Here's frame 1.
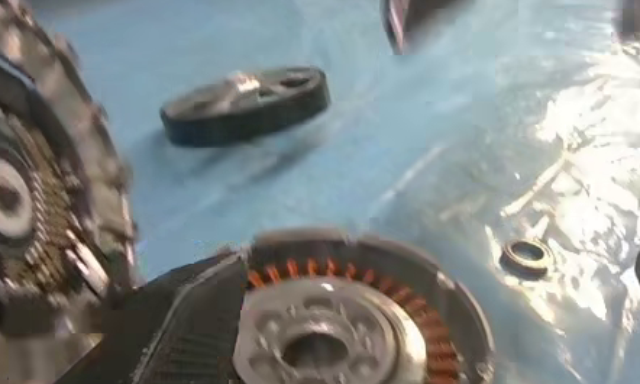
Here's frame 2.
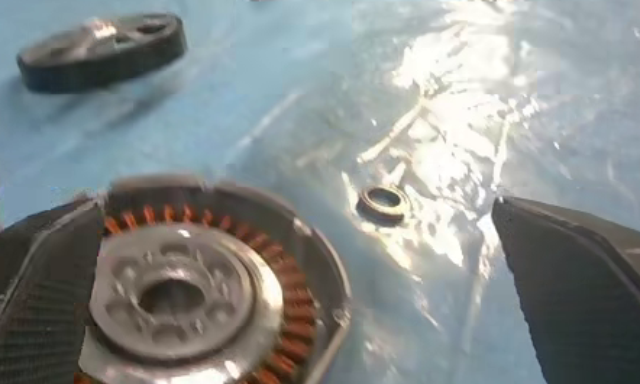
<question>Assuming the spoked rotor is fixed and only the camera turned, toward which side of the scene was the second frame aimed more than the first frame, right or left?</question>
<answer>Right</answer>
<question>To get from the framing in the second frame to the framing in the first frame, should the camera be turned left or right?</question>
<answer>Left</answer>
